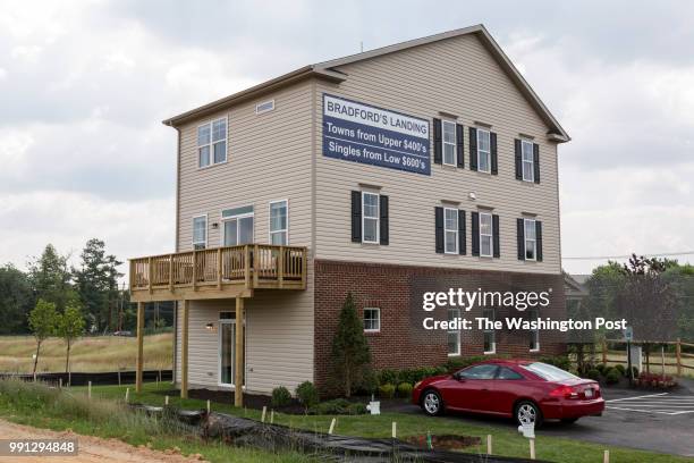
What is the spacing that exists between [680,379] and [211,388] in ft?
57.8

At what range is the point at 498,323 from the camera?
2788 centimetres

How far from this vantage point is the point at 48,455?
12.0m

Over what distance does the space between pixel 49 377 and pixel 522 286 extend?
62.4ft

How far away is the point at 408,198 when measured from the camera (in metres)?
24.8

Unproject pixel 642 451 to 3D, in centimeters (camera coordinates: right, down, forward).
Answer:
(543, 404, 1352)

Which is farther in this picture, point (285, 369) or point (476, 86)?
point (476, 86)

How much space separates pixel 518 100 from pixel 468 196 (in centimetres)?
576

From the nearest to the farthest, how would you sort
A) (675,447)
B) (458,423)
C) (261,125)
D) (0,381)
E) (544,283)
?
(675,447)
(458,423)
(0,381)
(261,125)
(544,283)

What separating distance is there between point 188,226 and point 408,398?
34.7 ft

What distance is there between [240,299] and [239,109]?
7.62 m

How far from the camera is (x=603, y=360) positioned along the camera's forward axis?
96.8 ft

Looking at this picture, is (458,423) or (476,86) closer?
(458,423)

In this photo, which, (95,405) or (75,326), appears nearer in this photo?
(95,405)

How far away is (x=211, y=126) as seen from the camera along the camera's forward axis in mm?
26391

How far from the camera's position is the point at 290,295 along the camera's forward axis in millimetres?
22219

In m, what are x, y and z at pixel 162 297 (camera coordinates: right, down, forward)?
(-5.93, 2.14, 23.66)

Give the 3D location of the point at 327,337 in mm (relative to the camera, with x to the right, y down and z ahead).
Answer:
(-585, 3127, 21672)

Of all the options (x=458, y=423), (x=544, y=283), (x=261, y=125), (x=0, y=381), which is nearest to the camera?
(x=458, y=423)

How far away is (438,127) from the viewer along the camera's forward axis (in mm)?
26250

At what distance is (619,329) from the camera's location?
29844mm

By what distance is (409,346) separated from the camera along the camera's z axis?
2422 cm

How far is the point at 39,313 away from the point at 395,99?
19.3 meters
